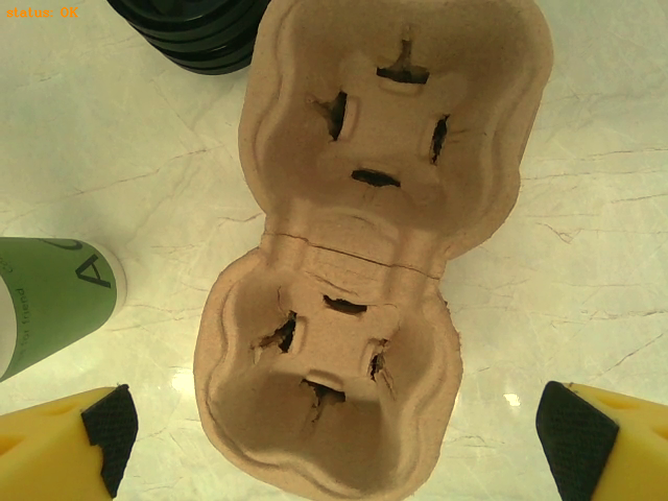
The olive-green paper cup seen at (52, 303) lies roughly 19.0 centimeters from the fingertips.
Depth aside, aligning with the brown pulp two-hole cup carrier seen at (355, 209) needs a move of 0.8 centimeters right and 1.8 centimeters up.
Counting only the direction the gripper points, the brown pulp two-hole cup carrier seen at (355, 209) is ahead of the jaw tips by 7.9 centimeters.
